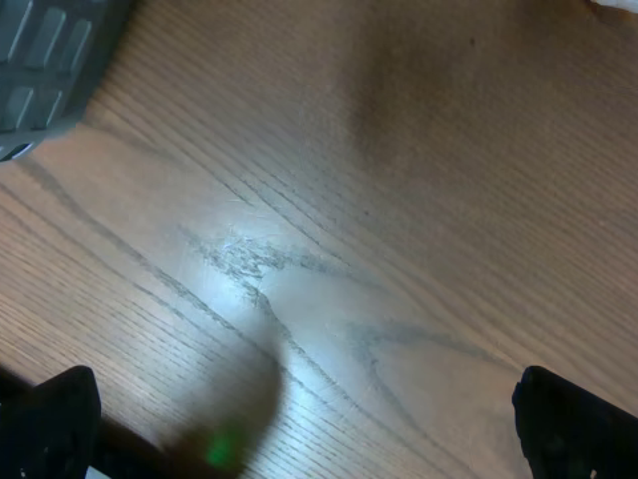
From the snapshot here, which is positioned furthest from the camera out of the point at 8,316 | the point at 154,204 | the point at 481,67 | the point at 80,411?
the point at 8,316

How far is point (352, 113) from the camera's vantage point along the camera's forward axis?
244 millimetres

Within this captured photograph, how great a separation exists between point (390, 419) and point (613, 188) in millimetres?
191

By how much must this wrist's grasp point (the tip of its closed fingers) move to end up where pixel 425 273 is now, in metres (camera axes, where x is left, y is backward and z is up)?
(-0.068, -0.166, 0.014)

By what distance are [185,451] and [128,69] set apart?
0.256 m

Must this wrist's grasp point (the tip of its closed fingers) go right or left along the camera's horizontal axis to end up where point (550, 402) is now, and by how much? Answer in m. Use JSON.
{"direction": "right", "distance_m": 0.049}

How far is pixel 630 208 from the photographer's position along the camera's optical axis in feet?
0.801

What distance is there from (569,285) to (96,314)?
29.8cm

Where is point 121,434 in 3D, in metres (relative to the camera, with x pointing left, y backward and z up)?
(0.142, -0.302, -0.140)

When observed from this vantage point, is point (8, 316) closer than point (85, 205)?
No

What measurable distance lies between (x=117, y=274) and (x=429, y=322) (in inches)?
7.92

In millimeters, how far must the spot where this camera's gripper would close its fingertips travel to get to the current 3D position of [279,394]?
203

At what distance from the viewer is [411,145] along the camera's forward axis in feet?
0.805

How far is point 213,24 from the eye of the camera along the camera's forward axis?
0.239 meters

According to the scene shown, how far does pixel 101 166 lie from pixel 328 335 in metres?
0.176

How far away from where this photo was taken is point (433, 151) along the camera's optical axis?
245 millimetres

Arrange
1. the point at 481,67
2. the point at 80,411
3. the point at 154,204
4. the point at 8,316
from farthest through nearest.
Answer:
1. the point at 8,316
2. the point at 154,204
3. the point at 481,67
4. the point at 80,411

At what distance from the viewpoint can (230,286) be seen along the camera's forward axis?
10.68 inches

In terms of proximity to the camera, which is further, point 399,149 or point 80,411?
point 399,149

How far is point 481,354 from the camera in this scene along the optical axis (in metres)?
0.269

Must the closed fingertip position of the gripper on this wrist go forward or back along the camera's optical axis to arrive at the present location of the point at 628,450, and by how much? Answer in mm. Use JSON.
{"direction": "back", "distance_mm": 30}

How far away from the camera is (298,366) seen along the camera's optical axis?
0.280 metres

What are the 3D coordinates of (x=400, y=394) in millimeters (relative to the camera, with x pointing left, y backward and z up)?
(-52, -279, -100)

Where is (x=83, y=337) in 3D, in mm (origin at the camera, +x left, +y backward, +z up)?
(162, -287, -67)

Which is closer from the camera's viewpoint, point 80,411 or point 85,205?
point 80,411

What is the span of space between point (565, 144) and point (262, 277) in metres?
0.188

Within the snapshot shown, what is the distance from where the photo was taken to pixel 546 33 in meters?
0.228
